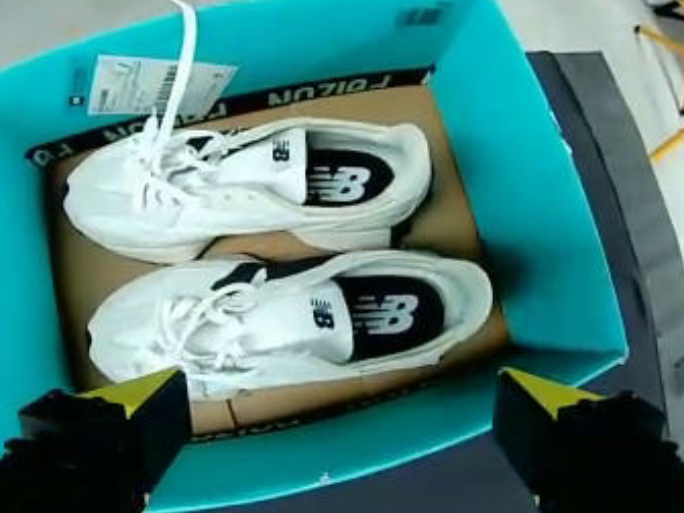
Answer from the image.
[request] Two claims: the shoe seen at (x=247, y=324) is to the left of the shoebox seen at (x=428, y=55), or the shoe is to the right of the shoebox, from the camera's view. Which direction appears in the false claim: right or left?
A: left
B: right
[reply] B: right
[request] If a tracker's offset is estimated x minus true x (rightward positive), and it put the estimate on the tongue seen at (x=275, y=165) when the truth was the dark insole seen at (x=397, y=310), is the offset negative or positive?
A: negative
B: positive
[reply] A: negative
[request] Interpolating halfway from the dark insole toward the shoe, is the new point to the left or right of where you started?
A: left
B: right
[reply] A: left
